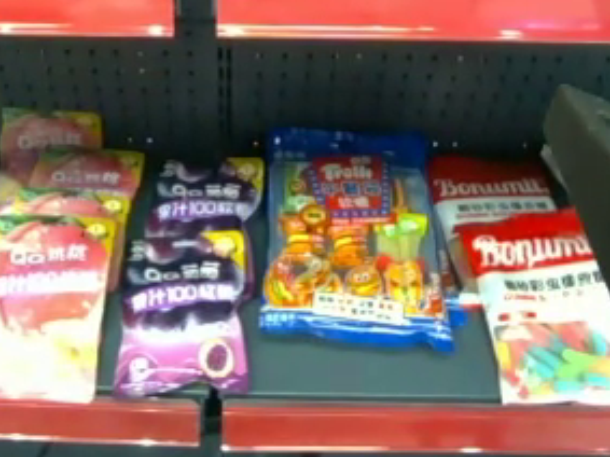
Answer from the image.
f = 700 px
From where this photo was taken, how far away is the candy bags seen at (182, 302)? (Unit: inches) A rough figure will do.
24 in
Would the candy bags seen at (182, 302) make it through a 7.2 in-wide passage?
yes
